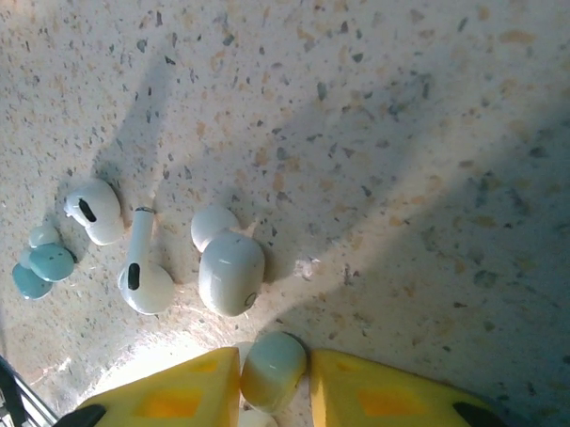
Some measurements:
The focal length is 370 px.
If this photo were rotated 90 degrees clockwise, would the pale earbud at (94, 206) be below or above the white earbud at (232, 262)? above
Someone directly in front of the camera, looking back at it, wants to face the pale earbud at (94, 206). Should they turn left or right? right
